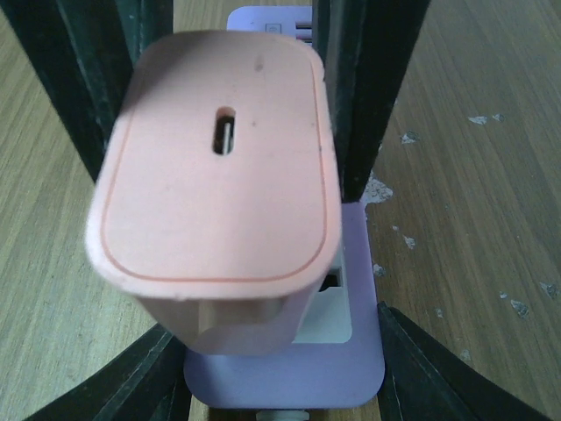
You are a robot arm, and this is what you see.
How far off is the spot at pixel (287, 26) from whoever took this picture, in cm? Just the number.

13.9

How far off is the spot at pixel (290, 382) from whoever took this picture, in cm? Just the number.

7.5

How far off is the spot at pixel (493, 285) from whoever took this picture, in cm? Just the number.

12.5

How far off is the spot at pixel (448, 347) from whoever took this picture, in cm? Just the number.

11.3

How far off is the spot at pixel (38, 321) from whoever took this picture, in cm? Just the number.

11.3

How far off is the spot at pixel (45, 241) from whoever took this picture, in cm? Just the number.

12.7

